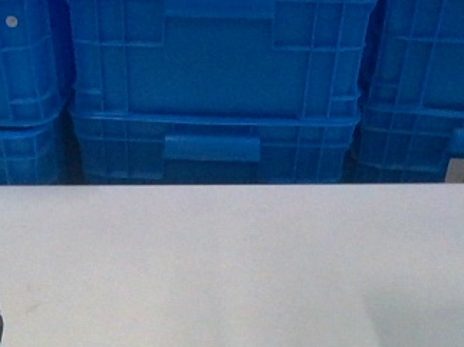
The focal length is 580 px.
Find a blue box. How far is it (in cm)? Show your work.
Location: (124, 146)
Opposite edges: (81, 147), (346, 152)
Size in the image = √((346 - 81)² + (152 - 147)²) = 265 px
Physical size ≈ 29.2 cm
Depth = focal length · physical size / size in the image = 580 · 29.2 / 265 = 63.9 cm
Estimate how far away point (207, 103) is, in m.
0.613
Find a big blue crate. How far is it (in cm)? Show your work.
Location: (242, 37)
Opposite edges: (71, 8), (368, 15)
Size in the image = √((368 - 71)² + (15 - 8)²) = 297 px
Physical size ≈ 28.9 cm
Depth = focal length · physical size / size in the image = 580 · 28.9 / 297 = 56.4 cm
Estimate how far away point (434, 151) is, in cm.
67.2
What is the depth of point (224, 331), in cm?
42.8
